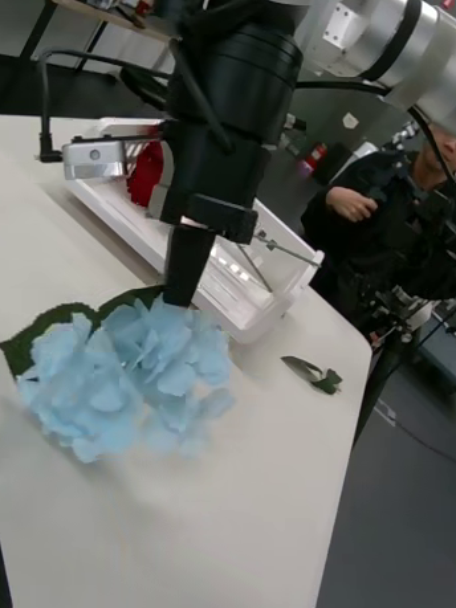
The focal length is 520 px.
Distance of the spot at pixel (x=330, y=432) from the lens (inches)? 29.3
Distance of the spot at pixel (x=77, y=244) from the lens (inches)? 26.9
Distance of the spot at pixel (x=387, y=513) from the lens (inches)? 83.2
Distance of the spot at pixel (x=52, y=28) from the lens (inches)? 118.9
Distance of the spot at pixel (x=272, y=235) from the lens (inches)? 36.3
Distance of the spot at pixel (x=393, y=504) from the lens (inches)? 86.1
